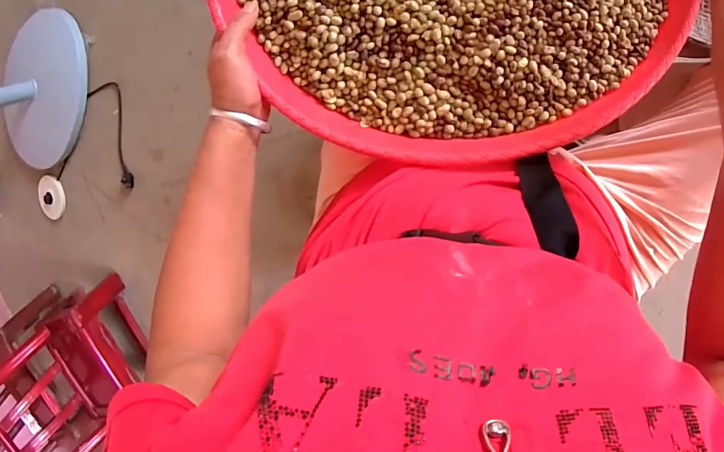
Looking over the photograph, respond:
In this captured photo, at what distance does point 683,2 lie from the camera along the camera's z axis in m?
0.303

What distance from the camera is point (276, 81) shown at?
38.7 centimetres

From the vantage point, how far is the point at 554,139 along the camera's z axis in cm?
35.1

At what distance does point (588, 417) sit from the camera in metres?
0.147

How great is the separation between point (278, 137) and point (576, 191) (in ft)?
2.212

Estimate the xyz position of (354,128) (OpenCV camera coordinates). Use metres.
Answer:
(-0.008, -0.087, 0.393)

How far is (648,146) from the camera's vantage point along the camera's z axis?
0.394 metres

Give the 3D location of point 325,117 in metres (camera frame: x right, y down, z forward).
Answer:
(-0.036, -0.096, 0.393)

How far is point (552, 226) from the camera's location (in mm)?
302

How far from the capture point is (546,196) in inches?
12.32

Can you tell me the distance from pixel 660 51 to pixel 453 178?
0.240 meters

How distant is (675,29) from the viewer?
1.025ft

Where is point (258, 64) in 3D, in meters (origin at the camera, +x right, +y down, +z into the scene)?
(-0.103, -0.145, 0.383)

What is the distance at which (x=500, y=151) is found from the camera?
1.183 ft
